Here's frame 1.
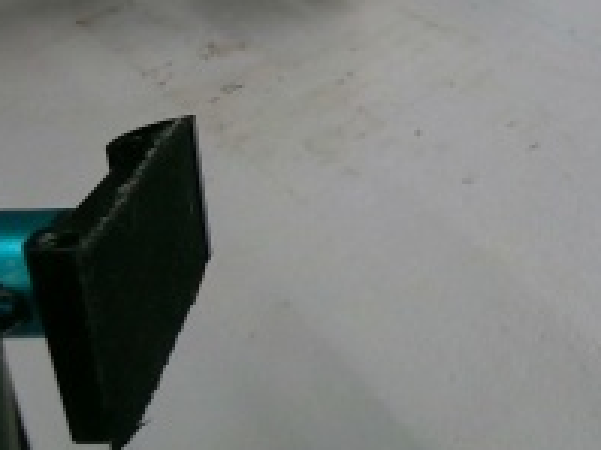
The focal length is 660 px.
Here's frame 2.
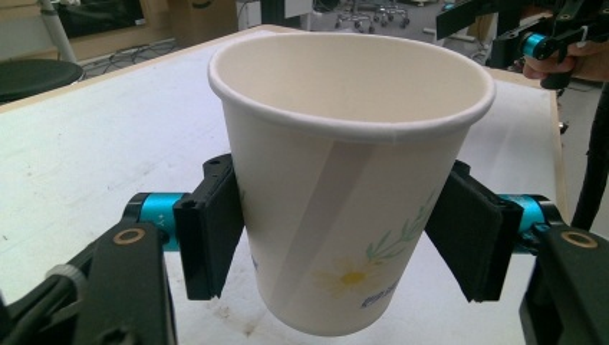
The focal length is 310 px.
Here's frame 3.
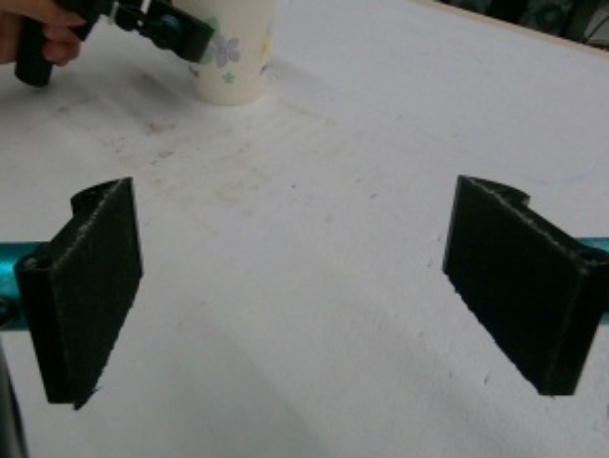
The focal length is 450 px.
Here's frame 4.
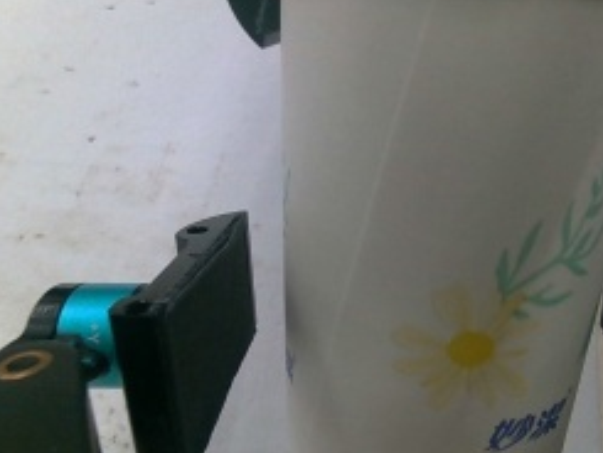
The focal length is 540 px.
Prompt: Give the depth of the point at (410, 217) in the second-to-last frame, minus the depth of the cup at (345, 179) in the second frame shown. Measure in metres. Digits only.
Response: 0.183

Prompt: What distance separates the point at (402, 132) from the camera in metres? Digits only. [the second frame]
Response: 0.056

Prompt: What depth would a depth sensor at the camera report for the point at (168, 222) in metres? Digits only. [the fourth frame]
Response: 0.207

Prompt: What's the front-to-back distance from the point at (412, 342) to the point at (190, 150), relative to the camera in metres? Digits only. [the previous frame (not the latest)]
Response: 0.084

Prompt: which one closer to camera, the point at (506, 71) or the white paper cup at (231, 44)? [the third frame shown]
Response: white paper cup at (231, 44)

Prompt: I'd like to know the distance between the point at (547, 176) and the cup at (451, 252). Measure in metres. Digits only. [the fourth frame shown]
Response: 0.012

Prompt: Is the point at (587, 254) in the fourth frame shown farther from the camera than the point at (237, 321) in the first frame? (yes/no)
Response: no

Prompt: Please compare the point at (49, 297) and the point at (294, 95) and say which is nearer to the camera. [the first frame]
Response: point at (49, 297)

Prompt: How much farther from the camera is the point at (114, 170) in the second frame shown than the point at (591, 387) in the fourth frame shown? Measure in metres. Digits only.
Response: 0.104

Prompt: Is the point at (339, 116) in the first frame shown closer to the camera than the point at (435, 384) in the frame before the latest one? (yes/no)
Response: no

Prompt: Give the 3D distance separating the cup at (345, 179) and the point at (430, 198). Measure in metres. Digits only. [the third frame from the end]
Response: 0.026

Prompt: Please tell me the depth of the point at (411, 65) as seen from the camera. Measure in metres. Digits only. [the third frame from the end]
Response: 0.089

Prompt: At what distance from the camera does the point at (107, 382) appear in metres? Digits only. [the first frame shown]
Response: 0.081

